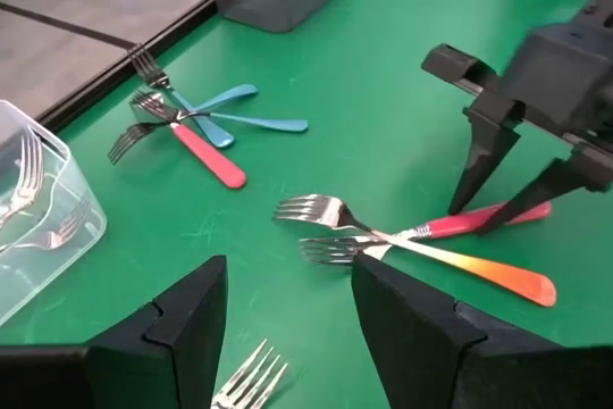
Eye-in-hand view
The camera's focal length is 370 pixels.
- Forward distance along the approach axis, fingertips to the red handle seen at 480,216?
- Roughly 158 millimeters
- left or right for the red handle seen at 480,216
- Right
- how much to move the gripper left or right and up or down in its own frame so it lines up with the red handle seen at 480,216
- 156 millimeters right, then 43 millimeters down
